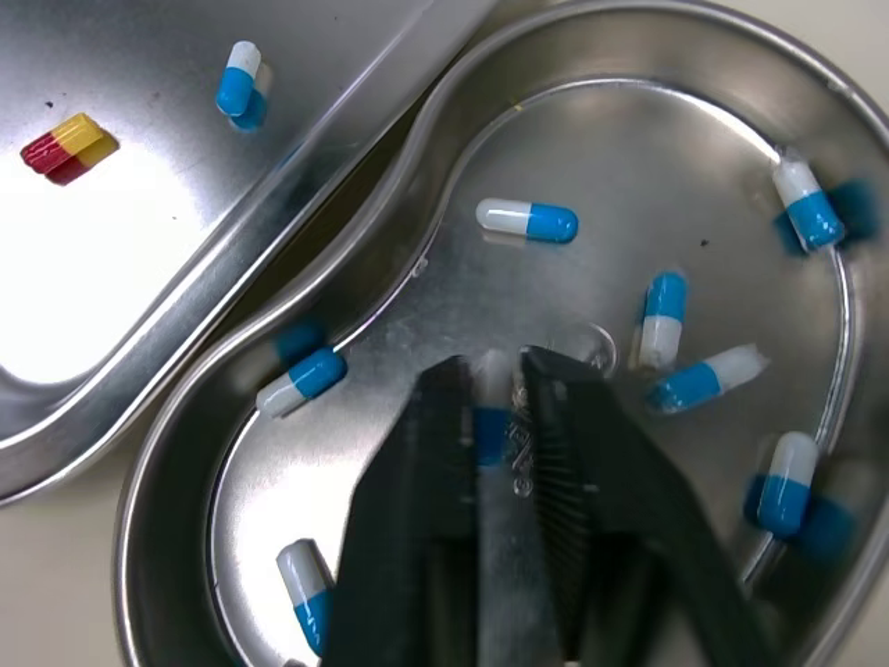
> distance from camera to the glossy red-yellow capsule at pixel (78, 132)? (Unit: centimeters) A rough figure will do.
14 centimeters
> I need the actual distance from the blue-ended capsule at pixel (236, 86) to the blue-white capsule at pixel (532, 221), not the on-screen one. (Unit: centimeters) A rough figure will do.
8 centimeters
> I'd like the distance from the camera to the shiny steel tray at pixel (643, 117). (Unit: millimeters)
124 millimeters
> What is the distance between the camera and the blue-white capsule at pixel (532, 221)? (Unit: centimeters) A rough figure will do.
12 centimeters
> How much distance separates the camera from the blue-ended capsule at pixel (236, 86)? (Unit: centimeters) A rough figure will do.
14 centimeters
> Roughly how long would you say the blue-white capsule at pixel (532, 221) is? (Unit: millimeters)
23 millimeters
